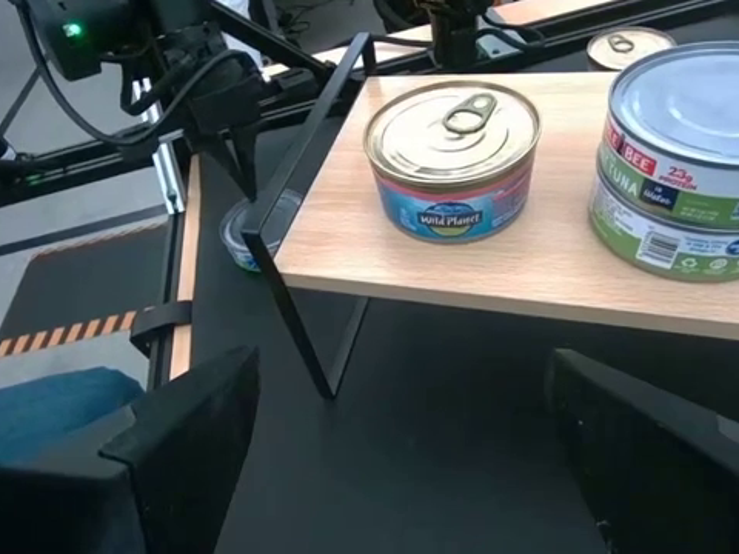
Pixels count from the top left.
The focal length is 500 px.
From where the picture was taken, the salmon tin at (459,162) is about 0.231 meters away.
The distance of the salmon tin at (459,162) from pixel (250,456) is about 0.255 meters.
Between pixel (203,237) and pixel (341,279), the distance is 0.314 meters.
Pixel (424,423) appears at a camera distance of 0.350 meters.
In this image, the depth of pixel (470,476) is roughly 0.322 meters.
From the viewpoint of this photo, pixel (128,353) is 1.543 meters away.
